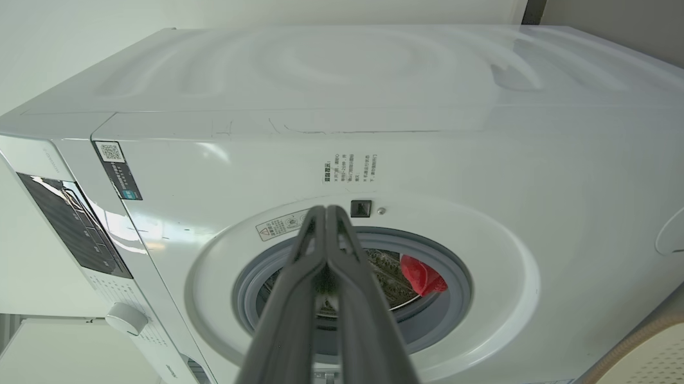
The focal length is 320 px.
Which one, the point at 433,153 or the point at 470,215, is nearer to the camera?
the point at 433,153

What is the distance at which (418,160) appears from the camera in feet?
0.949

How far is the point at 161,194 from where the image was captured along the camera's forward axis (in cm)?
29.9

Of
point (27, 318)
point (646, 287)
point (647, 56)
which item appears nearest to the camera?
point (646, 287)

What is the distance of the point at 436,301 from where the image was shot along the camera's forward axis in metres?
0.536

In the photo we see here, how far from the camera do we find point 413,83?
0.379m

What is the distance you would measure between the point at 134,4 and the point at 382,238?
0.774 metres

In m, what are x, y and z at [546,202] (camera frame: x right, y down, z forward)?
(0.206, 0.011, 0.328)

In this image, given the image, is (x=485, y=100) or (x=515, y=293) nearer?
(x=485, y=100)

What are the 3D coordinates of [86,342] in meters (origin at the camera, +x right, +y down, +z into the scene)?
(-1.151, 0.681, 1.314)

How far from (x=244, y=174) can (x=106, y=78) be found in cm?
24.0

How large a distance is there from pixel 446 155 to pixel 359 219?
118 millimetres

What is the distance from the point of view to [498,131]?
281mm

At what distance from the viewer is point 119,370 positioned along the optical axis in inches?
48.03

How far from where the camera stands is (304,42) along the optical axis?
22.23 inches

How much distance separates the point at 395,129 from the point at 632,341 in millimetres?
400

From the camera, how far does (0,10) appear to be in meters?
0.648

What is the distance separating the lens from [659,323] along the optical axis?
0.351 m

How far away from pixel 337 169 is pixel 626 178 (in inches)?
11.20

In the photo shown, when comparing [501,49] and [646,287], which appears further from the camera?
[501,49]

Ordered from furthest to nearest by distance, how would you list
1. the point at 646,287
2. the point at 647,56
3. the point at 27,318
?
the point at 27,318, the point at 647,56, the point at 646,287

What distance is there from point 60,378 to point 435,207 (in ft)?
5.579

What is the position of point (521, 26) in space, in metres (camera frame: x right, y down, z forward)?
(0.418, -0.389, 0.755)
